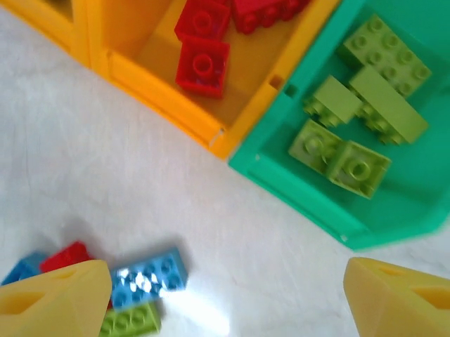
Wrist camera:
<question>Is the blue brick at pixel (144, 281) located left or right of the gripper in the camera view?</question>
<answer>Left</answer>
<question>In image coordinates, is the small lime brick at pixel (356, 168) located right or left of the blue brick at pixel (144, 281)?</question>
<answer>Right</answer>
<question>Which vertical image direction gets the gripper lined up with the blue brick at pixel (144, 281)?</question>
<answer>Down</answer>
<question>Ignoring left and right, is the blue brick at pixel (144, 281) up or down from the small lime brick at pixel (356, 168) in the picture?</question>
<answer>Down</answer>
